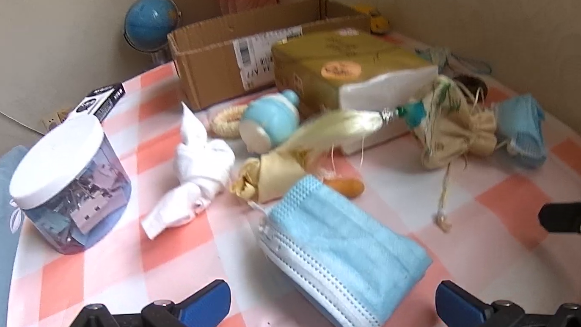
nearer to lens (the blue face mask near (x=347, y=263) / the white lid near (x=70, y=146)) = blue face mask
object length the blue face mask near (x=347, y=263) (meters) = 0.080
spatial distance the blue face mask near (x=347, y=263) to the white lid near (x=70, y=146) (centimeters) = 21.6
